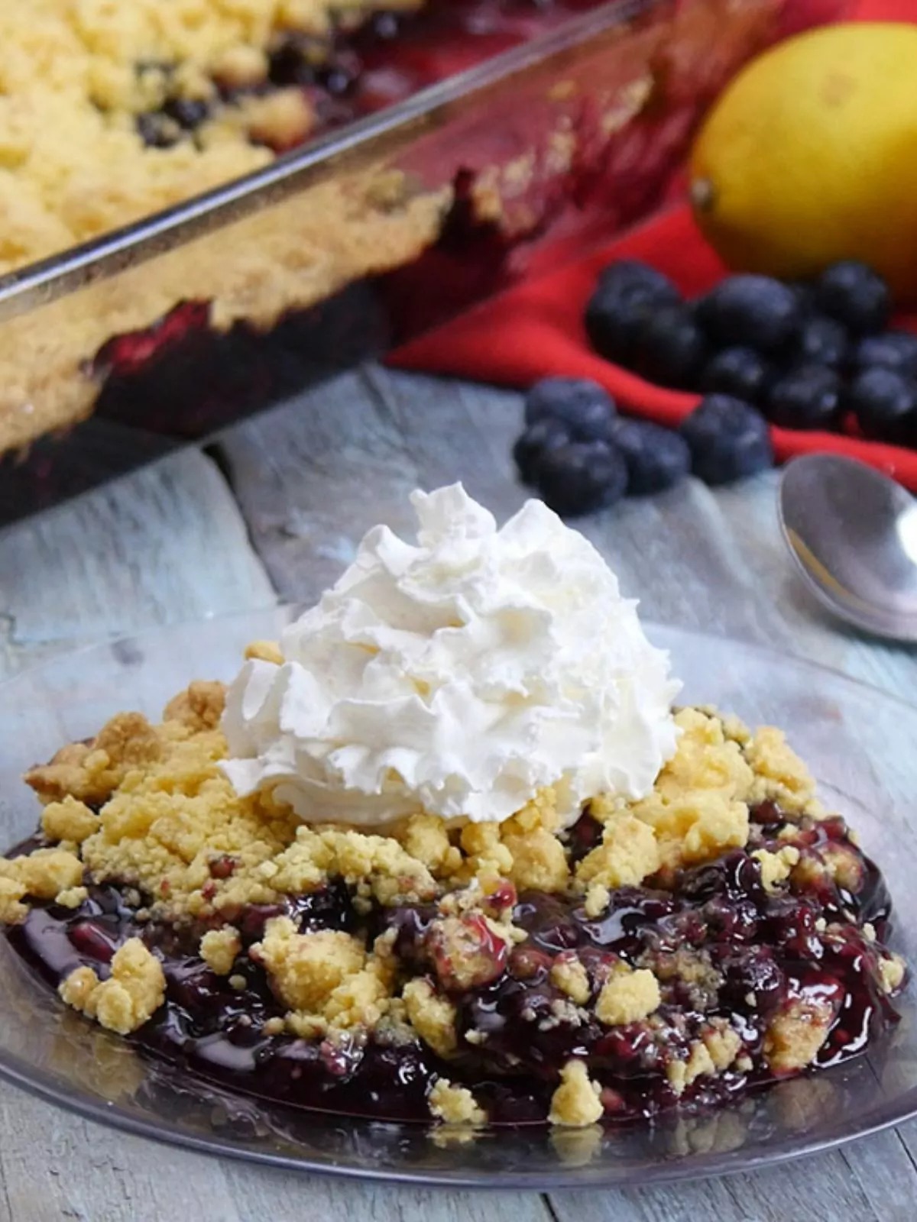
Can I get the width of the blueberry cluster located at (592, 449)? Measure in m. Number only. 0.027
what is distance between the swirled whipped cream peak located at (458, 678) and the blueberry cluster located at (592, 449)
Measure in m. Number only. 0.122
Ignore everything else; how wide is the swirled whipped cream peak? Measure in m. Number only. 0.052
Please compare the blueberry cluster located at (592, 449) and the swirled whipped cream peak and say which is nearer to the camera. swirled whipped cream peak
